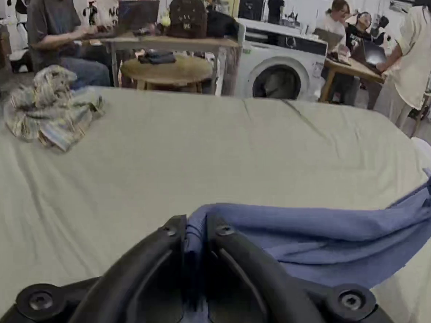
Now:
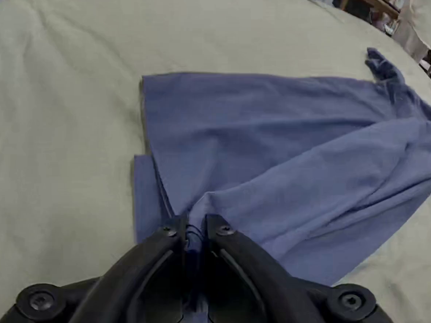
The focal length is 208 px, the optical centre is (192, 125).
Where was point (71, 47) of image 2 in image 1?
[72, 265]
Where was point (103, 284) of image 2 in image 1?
on the gripper
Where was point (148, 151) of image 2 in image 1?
out of view
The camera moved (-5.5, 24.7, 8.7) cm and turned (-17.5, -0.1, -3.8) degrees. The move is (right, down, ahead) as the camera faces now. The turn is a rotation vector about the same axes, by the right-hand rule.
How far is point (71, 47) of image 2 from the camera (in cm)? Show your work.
Same point in image 1: (72, 265)
Lens distortion: too large to triangulate
Depth: about 24.4 cm
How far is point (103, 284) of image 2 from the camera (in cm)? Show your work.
Same point in image 1: it moves with the camera, so can't triangulate
Depth: about 5.2 cm
